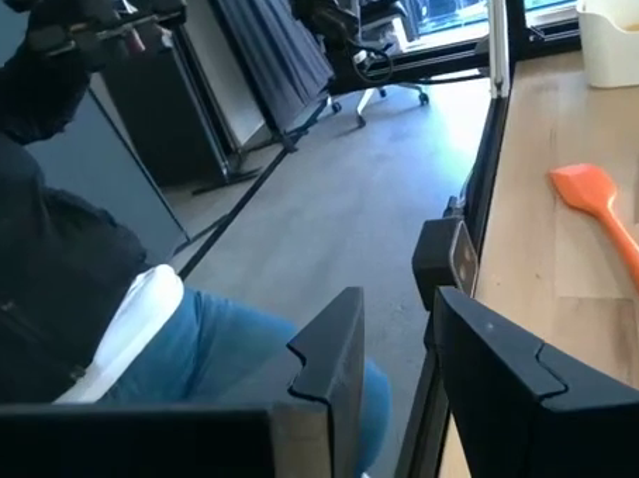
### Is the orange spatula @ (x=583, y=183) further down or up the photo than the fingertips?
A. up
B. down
A

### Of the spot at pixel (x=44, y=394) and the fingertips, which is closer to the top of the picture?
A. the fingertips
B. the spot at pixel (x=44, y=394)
A

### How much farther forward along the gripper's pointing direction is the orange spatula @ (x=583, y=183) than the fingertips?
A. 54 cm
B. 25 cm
B

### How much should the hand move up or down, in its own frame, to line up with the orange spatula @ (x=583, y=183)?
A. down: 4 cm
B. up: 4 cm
A

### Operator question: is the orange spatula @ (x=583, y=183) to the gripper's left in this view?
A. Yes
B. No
B

